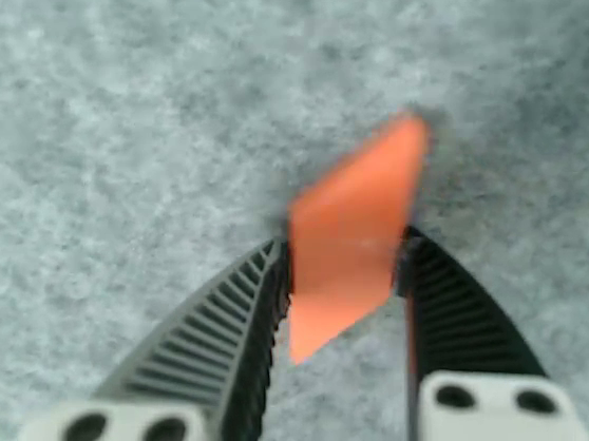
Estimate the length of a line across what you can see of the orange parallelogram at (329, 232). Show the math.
Real size ~ 2.8 cm
Opposite edges: (288, 222), (398, 250)
Size in pixels = sqrt((398 - 288)**2 + (250 - 222)**2) = 114 px
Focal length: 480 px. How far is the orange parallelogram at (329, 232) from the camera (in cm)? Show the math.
Depth = focal length * real size / size in pixels = 480 * 2.8 / 114 = 11.8 cm
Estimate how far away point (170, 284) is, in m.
0.139
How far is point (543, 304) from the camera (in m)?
0.141
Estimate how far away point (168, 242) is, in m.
0.132
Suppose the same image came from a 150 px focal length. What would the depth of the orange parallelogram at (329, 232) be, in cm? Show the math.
Depth = focal length * real size / size in pixels = 150 * 2.8 / 114 = 3.7 cm
